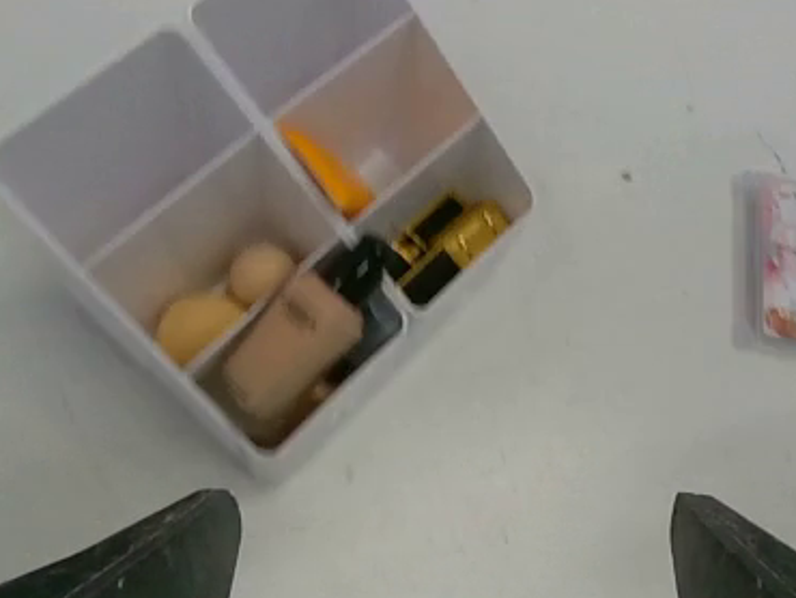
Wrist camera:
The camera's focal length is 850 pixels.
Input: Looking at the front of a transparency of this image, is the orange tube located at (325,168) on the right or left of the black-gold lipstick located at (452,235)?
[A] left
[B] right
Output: [A] left
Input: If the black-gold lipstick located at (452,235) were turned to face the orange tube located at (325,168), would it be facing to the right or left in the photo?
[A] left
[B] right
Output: [A] left
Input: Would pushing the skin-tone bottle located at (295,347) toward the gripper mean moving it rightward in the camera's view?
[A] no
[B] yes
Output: [B] yes
